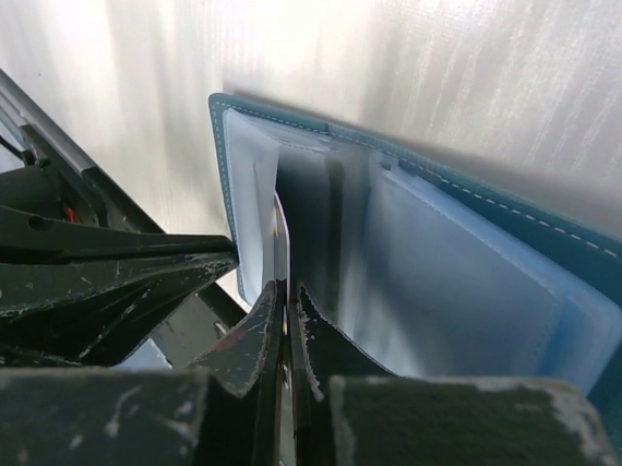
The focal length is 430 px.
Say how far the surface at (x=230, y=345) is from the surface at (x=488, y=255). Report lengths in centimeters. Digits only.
6.4
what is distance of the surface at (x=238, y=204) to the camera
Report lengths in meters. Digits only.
0.179
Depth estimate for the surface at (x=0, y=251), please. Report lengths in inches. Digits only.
5.7
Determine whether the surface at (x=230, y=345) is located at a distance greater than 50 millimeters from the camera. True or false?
True
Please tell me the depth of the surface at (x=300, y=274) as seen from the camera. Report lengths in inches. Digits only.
6.2
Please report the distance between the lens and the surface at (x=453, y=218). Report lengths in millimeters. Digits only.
108
